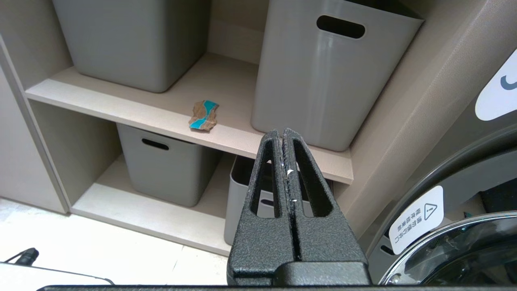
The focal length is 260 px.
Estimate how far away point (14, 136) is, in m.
0.633
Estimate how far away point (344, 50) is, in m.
0.439
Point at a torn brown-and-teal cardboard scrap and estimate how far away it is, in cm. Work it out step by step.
Position in the image: (204, 115)
Edge pixels: (192, 114), (216, 117)
Apparent span = sqrt((216 - 192)^2 + (117 - 114)^2) = 24 px
Physical span ≈ 5.4 cm
Distance = focal length * physical span / apparent span = 260 * 5.4 / 24 = 58.5 cm
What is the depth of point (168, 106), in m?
0.622
